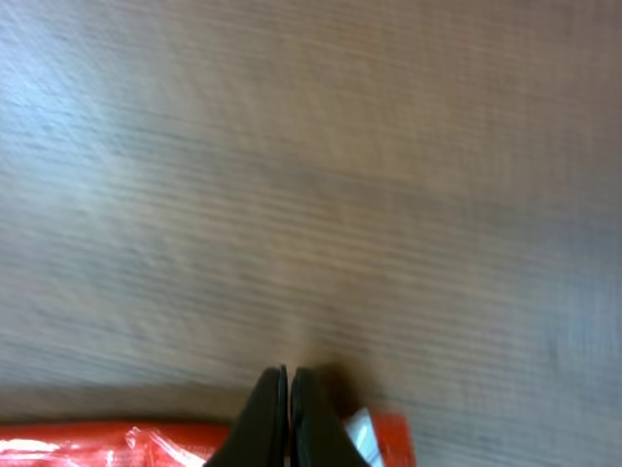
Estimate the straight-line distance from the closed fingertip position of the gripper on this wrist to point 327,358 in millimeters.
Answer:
16

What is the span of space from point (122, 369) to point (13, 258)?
0.134 feet

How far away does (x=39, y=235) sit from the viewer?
105mm

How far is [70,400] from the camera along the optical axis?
108 mm

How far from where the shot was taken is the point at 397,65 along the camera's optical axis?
0.102 m

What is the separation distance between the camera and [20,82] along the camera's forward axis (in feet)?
0.334

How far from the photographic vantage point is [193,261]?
4.15 inches

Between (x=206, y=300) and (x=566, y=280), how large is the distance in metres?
0.089

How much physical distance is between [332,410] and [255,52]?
82 mm

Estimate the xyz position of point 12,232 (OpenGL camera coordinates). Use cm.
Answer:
(-7.8, 0.0, -10.5)

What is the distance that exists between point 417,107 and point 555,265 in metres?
0.051

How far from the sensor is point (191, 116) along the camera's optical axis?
10.3 cm

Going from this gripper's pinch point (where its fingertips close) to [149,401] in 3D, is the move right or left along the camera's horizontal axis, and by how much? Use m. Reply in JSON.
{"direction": "left", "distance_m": 0.037}

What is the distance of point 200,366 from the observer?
0.353 ft

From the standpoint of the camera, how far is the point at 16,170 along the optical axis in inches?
4.08

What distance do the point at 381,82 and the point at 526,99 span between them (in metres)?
0.035

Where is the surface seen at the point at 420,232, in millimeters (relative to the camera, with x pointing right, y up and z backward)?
(27, 0, -105)

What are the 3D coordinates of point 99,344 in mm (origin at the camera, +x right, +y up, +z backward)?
(-56, -29, -107)

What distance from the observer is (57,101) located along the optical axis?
102 mm

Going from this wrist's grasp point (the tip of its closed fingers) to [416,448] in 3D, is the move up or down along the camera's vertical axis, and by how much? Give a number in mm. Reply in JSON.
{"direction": "down", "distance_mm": 21}

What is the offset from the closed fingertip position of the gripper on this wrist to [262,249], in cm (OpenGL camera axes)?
(-0.7, 3.0, -1.0)

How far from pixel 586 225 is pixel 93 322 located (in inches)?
4.96
